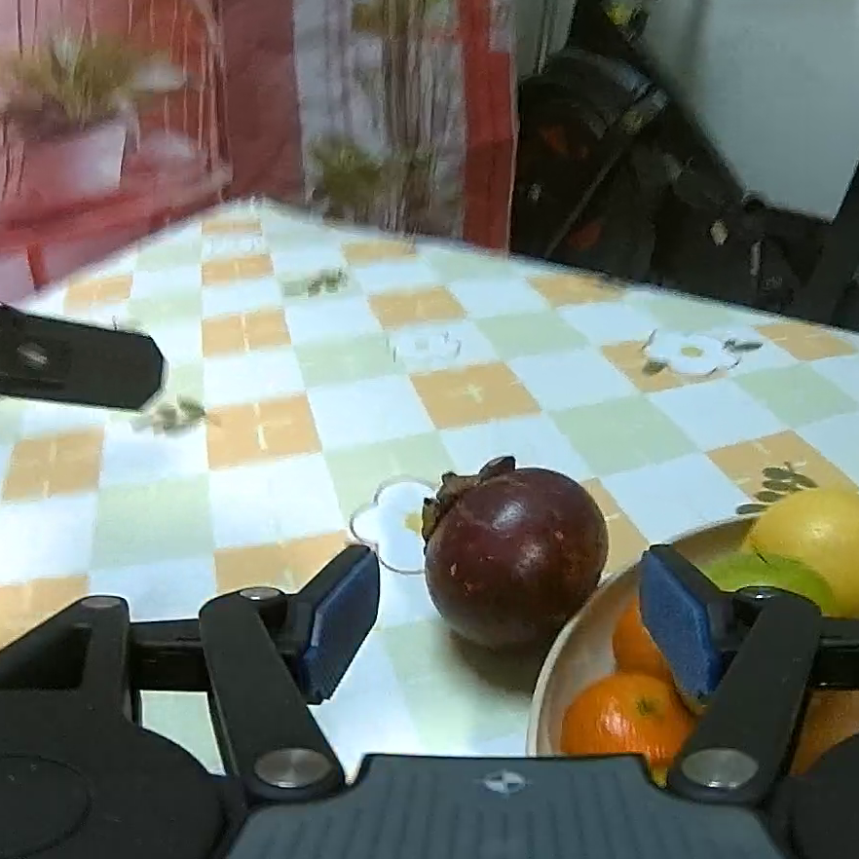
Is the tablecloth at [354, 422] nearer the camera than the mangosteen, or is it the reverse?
That would be the mangosteen.
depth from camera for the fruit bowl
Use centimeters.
The depth is 20.0 cm.
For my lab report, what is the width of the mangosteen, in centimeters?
5.7 cm
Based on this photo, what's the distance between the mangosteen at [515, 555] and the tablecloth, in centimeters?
Best guess: 16.4 cm.
